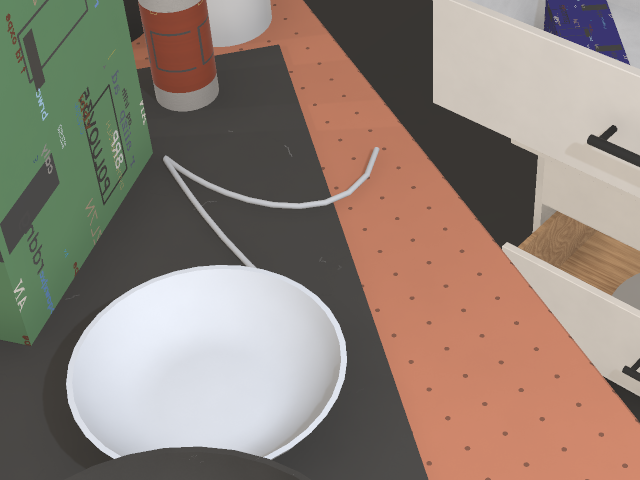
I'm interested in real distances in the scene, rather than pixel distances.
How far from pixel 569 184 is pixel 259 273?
1166 mm

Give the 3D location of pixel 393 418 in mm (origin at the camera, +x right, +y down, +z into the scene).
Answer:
(37, 90, 637)

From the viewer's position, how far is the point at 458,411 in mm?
640

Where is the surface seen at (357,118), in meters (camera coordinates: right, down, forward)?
(0.024, -0.079, 0.823)

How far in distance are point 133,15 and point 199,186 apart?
18.1cm

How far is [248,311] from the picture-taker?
2.237 feet

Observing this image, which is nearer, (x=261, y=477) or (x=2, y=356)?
(x=261, y=477)

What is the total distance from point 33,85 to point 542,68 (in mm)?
791

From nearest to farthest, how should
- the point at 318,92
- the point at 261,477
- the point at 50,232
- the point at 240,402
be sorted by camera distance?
the point at 261,477 < the point at 240,402 < the point at 50,232 < the point at 318,92

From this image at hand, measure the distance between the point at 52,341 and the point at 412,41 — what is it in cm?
186.6

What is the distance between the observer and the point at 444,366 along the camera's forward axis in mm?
663

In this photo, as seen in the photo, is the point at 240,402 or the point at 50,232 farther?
the point at 50,232

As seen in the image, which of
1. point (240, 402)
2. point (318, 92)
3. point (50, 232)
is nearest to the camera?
point (240, 402)

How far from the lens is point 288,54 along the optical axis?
0.882 meters

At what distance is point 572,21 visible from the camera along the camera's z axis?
4.807ft

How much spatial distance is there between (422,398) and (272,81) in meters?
0.293

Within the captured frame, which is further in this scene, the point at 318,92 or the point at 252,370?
the point at 318,92

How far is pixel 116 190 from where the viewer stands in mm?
762

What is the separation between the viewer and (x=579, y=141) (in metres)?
1.353

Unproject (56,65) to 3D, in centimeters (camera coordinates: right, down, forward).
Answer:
(-13.9, -9.2, 66.5)

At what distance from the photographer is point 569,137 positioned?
1.360 meters

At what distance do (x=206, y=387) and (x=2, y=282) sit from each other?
0.392 ft

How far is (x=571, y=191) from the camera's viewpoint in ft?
5.846
